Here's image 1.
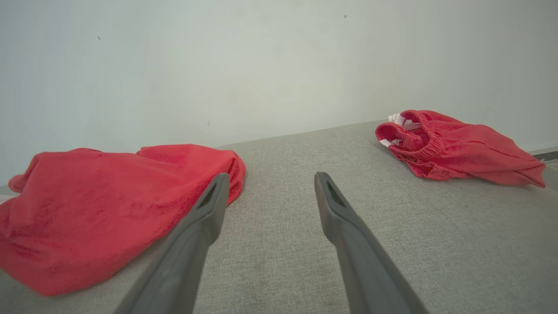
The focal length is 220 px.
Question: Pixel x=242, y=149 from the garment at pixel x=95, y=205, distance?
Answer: roughly 24.5 centimeters

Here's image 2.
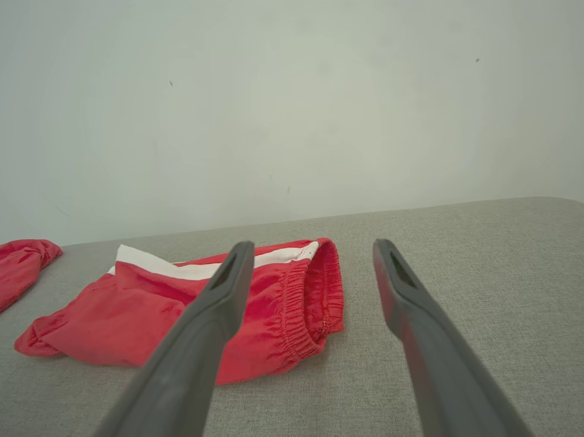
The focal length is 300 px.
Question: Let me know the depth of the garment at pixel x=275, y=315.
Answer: roughly 22.2 centimeters

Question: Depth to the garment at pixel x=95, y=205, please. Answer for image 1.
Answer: roughly 19.9 centimeters

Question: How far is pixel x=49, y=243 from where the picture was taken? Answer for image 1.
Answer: roughly 18.5 centimeters

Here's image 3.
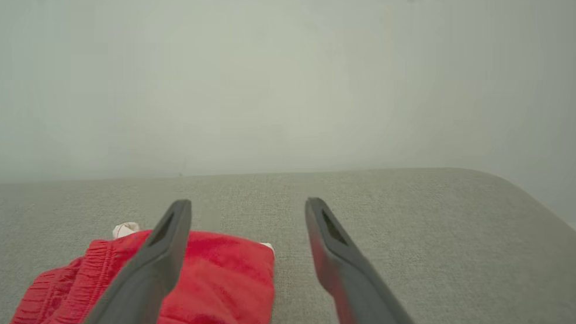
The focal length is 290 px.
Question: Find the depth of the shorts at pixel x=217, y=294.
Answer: roughly 17.1 centimeters

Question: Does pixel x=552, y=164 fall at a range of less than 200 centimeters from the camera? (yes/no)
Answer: yes

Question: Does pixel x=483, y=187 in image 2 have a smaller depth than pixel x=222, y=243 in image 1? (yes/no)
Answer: no

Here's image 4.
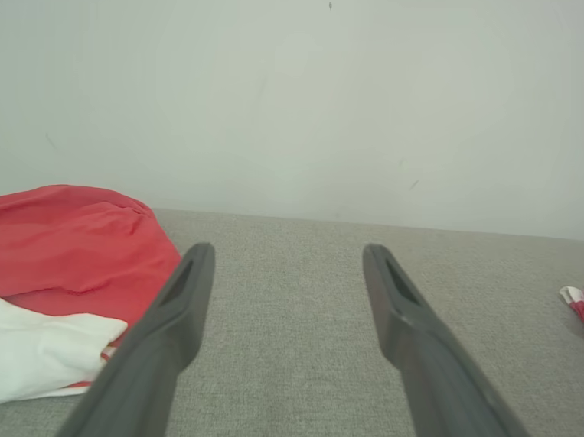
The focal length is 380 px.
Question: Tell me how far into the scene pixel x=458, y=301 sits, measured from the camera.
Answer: roughly 31.9 centimeters

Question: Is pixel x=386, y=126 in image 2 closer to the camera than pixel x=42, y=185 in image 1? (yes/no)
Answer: no

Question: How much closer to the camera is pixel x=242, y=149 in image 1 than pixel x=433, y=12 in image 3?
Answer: 8.2 centimeters

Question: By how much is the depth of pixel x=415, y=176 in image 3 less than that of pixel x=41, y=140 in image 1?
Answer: 16.0 centimeters

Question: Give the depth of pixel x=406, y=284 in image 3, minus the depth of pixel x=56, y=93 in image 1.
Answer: -28.3 centimeters

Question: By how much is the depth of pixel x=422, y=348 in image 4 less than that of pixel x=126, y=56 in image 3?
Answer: 41.1 centimeters

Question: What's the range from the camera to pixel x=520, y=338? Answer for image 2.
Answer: roughly 21.2 centimeters

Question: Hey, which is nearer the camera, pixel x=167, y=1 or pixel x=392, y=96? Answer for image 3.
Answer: pixel x=167, y=1

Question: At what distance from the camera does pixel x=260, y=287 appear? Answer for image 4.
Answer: roughly 30.7 centimeters

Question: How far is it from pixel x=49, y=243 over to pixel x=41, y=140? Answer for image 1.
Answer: roughly 63.0 centimeters

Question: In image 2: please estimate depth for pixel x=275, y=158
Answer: roughly 65.2 centimeters

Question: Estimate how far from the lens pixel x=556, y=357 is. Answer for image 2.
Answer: roughly 19.2 centimeters

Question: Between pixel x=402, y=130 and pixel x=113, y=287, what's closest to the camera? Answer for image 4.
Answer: pixel x=113, y=287

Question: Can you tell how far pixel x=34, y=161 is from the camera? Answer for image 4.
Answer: roughly 57.4 centimeters

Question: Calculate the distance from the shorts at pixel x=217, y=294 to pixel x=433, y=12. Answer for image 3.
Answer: roughly 52.1 centimeters

